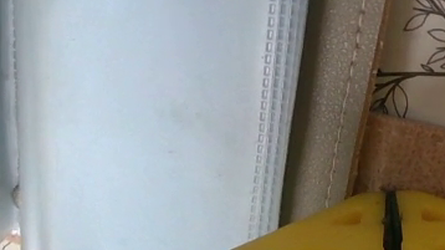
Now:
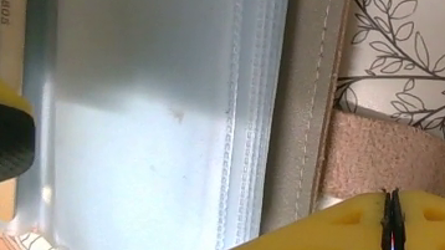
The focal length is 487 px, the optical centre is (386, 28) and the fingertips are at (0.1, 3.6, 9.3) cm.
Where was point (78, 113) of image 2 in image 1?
[54, 106]
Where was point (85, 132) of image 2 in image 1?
[59, 128]
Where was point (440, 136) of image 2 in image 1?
out of view
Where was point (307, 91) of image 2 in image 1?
[337, 90]
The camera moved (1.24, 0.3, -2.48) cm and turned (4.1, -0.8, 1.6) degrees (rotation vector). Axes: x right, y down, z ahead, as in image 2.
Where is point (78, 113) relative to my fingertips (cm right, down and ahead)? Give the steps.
Same point in image 1: (54, 106)
Lens distortion: small
Corrected for the turn = (54, 106) rotated by (-4.1, 0.8, -1.6) degrees = (62, 151)
Disparity in y = 151 − 113 = 38 px
Pixels from centre = 151 − 28 = 123 px
Depth = (focal length × move down − pixels from centre × move ahead) / disparity = (487 × 0.3 − 123 × (-2.48)) / 38 = (146.1 − (-305.04)) / 38 = 451.14 / 38 = 11.9 cm
Right of the camera = (x − centre x) × depth / focal length = (78 − 386) × 11.9 / 487 = -7.5 cm
Down from the camera = (y − centre y) × depth / focal length = (113 − 28) × 11.9 / 487 = 2.1 cm
From the fingertips = (right, down, depth) − fingertips = (-7.5, 2.1, 11.9) − (0.1, 3.6, 9.3) = (-7.6, -1.5, 2.6) cm
If I closed now, would that point be between the fingertips? no
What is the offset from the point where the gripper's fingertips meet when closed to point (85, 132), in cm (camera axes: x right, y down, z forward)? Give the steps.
Same point in image 1: (59, 128)
Lens distortion: small
Corrected for the turn = (59, 128) rotated by (-4.1, 0.8, -1.6) degrees = (66, 173)
Disparity in y = 173 − 132 = 41 px
Pixels from centre = 173 − 28 = 145 px
Depth = (focal length × move down − pixels from centre × move ahead) / disparity = (487 × 0.3 − 145 × (-2.48)) / 41 = (146.1 − (-359.6)) / 41 = 505.7 / 41 = 12.3 cm
Right of the camera = (x − centre x) × depth / focal length = (85 − 386) × 12.3 / 487 = -7.6 cm
Down from the camera = (y − centre y) × depth / focal length = (132 − 28) × 12.3 / 487 = 2.6 cm
From the fingertips = (right, down, depth) − fingertips = (-7.6, 2.6, 12.3) − (0.1, 3.6, 9.3) = (-7.7, -1.0, 3.0) cm
If I closed now, would that point be between the fingertips? no
